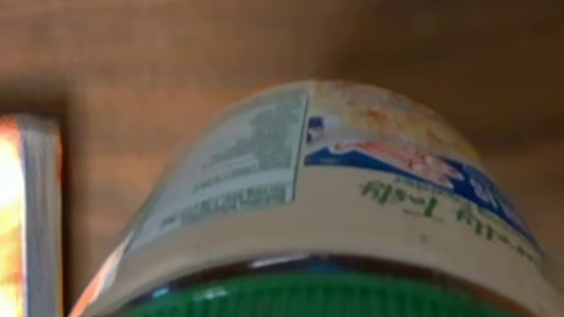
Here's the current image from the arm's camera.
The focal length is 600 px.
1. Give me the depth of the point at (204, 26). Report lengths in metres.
0.21 m
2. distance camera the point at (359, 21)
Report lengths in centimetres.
20 cm
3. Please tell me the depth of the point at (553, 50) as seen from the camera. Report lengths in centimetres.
19 cm
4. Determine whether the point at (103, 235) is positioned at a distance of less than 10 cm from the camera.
no
